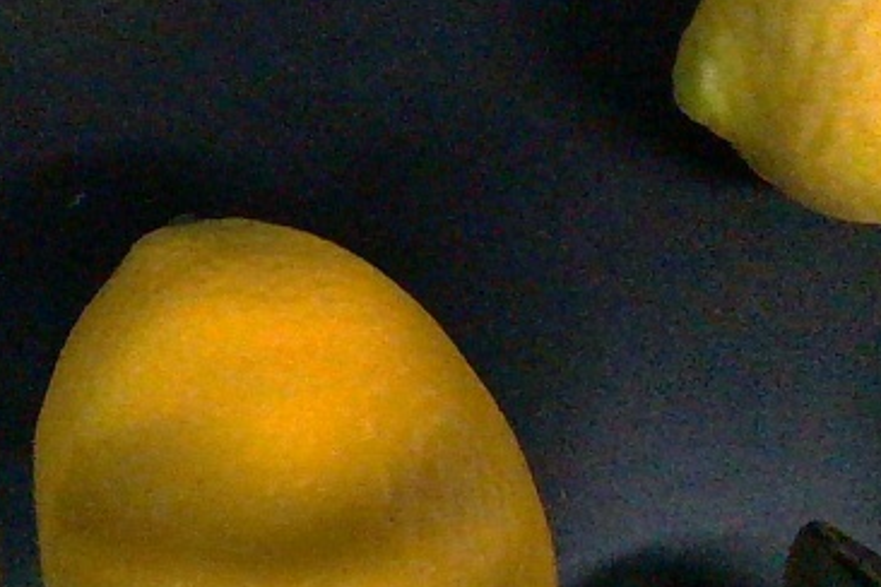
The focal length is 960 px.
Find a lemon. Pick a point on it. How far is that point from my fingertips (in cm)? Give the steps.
Where the fingertips would meet: pixel (388, 552), depth ≈ 10.0 cm
Lemon: pixel (292, 544), depth ≈ 10.0 cm
Forward = object depth - fingertip depth = 10.0 - 10.0 = 0.0 cm
Right of the fingertips ≈ -1.0 cm
Down from the fingertips ≈ -0.1 cm
Distance = √(forward² + right² + down²) = √(0.0² + (-1.0)² + (-0.1)²) = 1.0 cm
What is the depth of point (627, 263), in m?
0.154
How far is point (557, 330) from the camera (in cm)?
15.4
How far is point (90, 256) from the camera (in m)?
0.159
